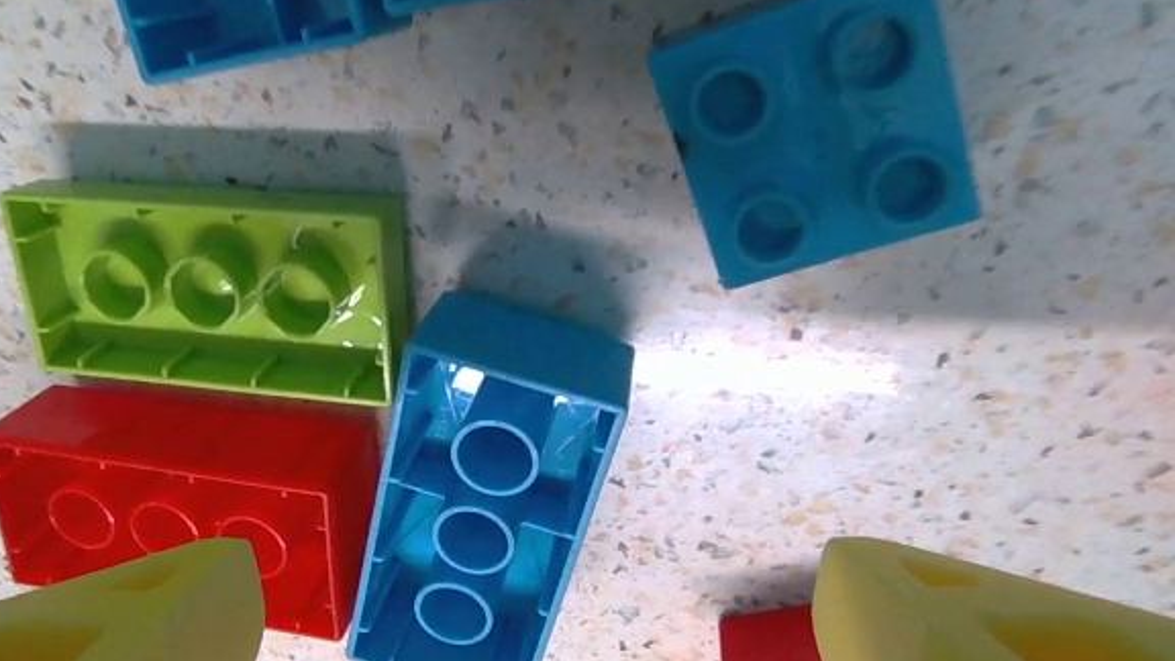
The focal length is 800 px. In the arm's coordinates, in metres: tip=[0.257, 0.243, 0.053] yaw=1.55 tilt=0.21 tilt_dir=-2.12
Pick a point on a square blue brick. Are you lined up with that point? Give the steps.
Square blue brick: pixel (812, 121)
Where the gripper would land: (572, 440)
Gap right in the picture ≈ 0.029 m
Gap up in the picture ≈ 0.050 m
Picture right, in the arm's axes = (cos(yaw), sin(yaw)) = (cos(1.55), sin(1.55)) = (0.021, 1.000)
Picture up, in the arm's axes = (-sin(yaw), cos(yaw)) = (-1.000, 0.021)
Move = gap right × picture right + gap up × picture up = 0.029 × (0.021, 1.000) + 0.050 × (-1.000, 0.021) = (-0.049, 0.030) m
New position = tip + move = (0.257, 0.243) + (-0.049, 0.030) = (0.208, 0.273) m
Distance to move = √((-0.049)² + 0.030²) = 0.057 m
Lined up (within 0.02 m)? 0.057 ≥ 0.02, so no
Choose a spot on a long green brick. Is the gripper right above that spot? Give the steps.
Long green brick: pixel (207, 284)
Where the gripper would land: (572, 440)
Gap right in the picture ≈ -0.060 m
Gap up in the picture ≈ 0.020 m
Picture right, in the arm's axes = (cos(yaw), sin(yaw)) = (cos(1.55), sin(1.55)) = (0.021, 1.000)
Picture up, in the arm's axes = (-sin(yaw), cos(yaw)) = (-1.000, 0.021)
Move = gap right × picture right + gap up × picture up = -0.060 × (0.021, 1.000) + 0.020 × (-1.000, 0.021) = (-0.021, -0.060) m
New position = tip + move = (0.257, 0.243) + (-0.021, -0.060) = (0.236, 0.183) m
Distance to move = √((-0.021)² + (-0.060)²) = 0.064 m
Lined up (within 0.02 m)? 0.064 ≥ 0.02, so no
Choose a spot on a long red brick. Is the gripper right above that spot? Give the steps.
Long red brick: pixel (158, 498)
Where the gripper would land: (572, 440)
Gap right in the picture ≈ -0.070 m
Gap up in the picture ≈ -0.015 m
Picture right, in the arm's axes = (cos(yaw), sin(yaw)) = (cos(1.55), sin(1.55)) = (0.021, 1.000)
Picture up, in the arm's axes = (-sin(yaw), cos(yaw)) = (-1.000, 0.021)
Move = gap right × picture right + gap up × picture up = -0.070 × (0.021, 1.000) + (-0.015) × (-1.000, 0.021) = (0.014, -0.070) m
New position = tip + move = (0.257, 0.243) + (0.014, -0.070) = (0.271, 0.173) m
Distance to move = √(0.014² + (-0.070)²) = 0.071 m
Lined up (within 0.02 m)? 0.071 ≥ 0.02, so no
